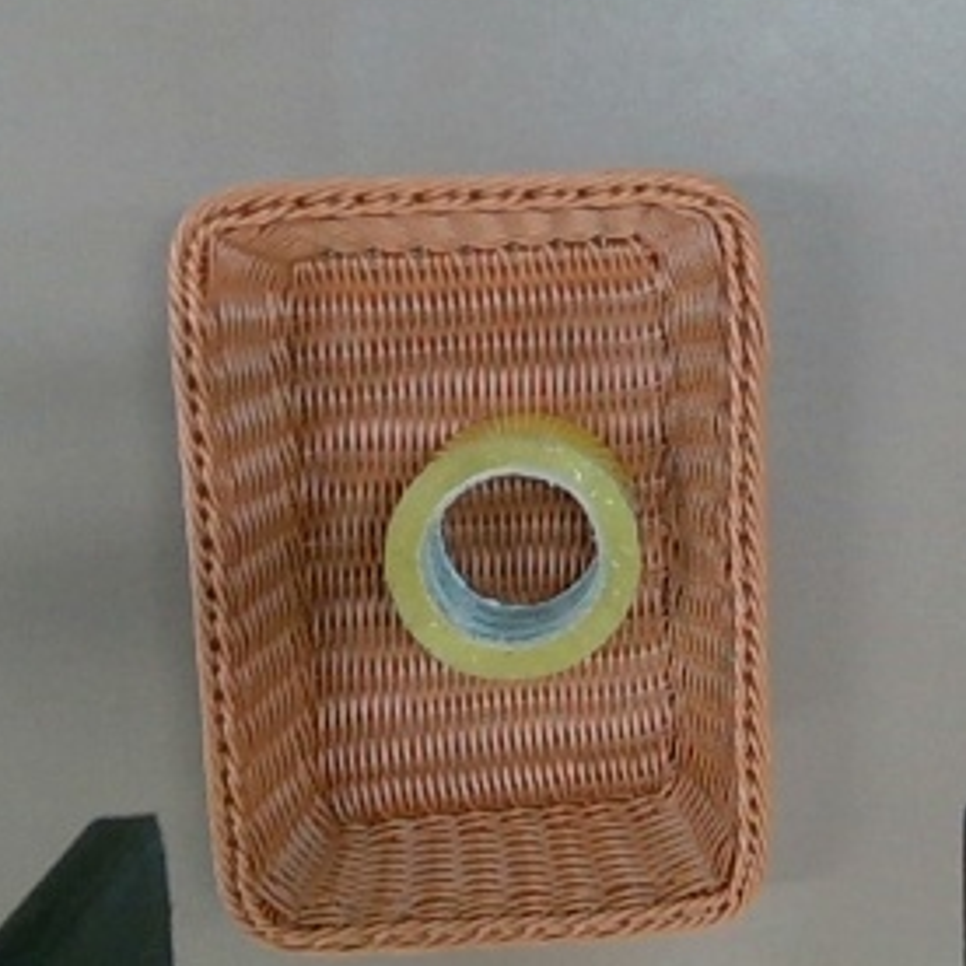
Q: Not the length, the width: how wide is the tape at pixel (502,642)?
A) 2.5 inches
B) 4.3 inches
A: B
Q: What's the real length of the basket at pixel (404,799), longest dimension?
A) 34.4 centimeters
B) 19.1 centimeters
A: A
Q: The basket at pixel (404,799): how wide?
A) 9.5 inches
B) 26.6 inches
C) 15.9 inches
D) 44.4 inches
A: A
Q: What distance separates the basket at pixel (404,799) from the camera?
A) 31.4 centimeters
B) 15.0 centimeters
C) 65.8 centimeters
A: C
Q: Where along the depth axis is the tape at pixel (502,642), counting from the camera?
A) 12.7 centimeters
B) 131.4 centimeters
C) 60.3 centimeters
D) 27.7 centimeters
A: C
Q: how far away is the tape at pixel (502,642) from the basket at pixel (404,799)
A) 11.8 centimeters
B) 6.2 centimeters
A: A
